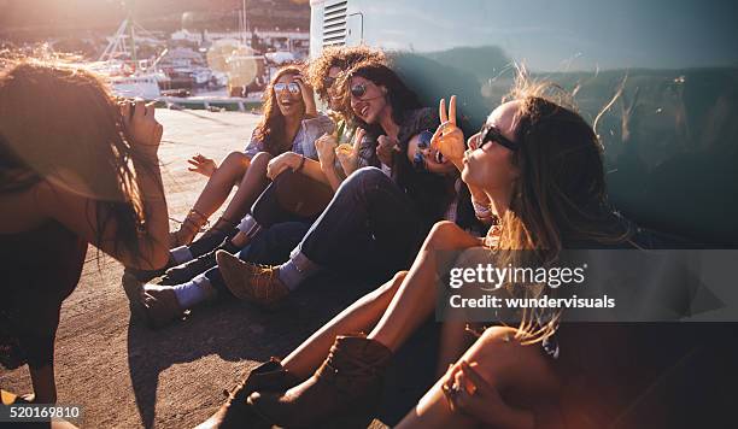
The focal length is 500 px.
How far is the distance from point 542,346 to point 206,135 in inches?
414

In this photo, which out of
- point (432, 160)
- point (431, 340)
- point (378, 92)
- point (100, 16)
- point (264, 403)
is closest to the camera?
point (264, 403)

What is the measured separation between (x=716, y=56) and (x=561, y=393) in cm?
127

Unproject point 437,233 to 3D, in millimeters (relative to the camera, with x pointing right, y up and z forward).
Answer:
(258, -71, 1906)

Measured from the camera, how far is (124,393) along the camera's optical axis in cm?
213

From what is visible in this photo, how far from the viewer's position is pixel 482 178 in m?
1.72

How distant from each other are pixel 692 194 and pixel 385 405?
144 centimetres

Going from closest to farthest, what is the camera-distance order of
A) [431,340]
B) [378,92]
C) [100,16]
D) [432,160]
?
[431,340] < [432,160] < [378,92] < [100,16]

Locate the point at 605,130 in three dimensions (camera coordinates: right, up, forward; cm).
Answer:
(103, 36, 218)

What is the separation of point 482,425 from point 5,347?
1.66m

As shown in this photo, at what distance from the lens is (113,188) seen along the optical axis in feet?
5.62

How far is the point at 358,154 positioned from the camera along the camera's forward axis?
3334 millimetres

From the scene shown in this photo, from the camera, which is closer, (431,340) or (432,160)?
(431,340)

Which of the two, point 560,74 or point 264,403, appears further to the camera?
point 560,74

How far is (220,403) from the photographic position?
208 cm

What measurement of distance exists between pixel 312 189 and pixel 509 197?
1924 millimetres

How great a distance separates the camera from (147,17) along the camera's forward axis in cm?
6919

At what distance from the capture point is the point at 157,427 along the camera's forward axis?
193 centimetres

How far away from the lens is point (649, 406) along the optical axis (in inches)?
57.1

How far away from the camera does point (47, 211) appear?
1.62m

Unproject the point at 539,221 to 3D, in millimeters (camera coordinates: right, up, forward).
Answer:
(528, -21, 1556)

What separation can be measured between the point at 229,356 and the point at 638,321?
5.88 feet

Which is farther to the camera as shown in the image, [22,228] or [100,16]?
[100,16]
